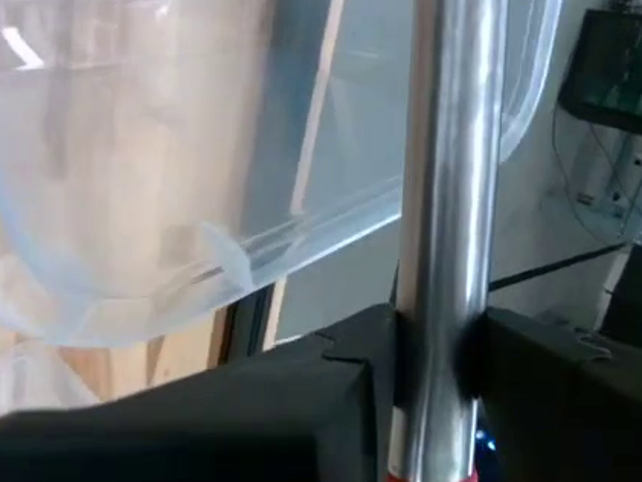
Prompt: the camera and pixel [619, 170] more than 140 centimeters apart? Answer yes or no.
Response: yes

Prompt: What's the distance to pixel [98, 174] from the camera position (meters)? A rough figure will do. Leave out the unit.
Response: 0.25

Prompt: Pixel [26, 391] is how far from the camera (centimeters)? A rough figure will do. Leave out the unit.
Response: 27

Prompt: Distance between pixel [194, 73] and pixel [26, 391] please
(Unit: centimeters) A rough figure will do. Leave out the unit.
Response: 18

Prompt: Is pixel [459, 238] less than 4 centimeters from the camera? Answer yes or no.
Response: no

